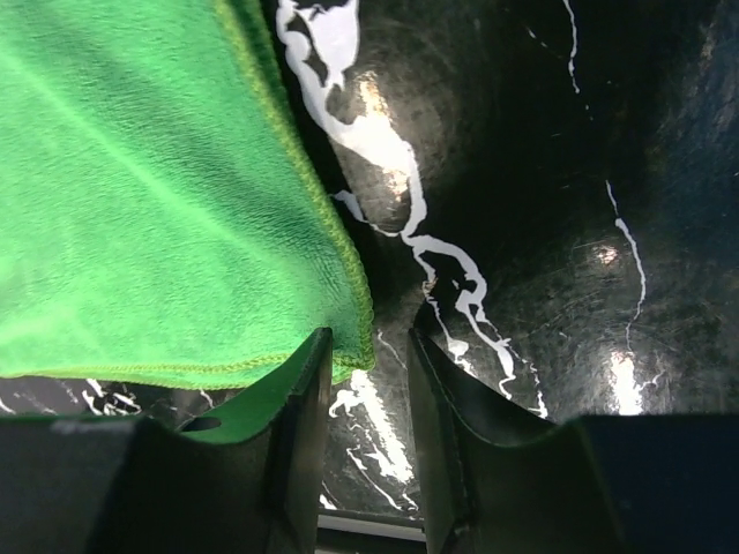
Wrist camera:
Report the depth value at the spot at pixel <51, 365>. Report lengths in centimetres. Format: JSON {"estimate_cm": 23.7}
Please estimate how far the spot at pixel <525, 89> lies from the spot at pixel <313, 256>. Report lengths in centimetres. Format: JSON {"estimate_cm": 7.3}
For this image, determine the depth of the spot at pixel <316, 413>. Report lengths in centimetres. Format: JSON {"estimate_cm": 11.2}
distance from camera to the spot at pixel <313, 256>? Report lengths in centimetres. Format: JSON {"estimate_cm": 13.8}
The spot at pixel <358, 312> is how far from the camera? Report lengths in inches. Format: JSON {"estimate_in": 5.7}
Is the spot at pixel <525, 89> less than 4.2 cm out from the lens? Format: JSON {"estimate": false}
